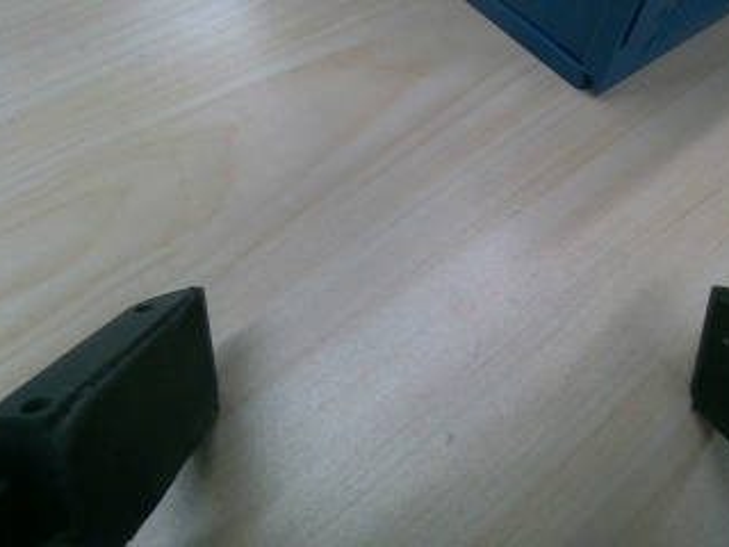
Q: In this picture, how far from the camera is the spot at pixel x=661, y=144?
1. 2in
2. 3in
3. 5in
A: 3. 5in
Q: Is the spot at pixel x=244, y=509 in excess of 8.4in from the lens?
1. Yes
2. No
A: 2. No
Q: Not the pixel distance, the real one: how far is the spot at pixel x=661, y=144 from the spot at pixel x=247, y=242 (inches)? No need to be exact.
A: 4in
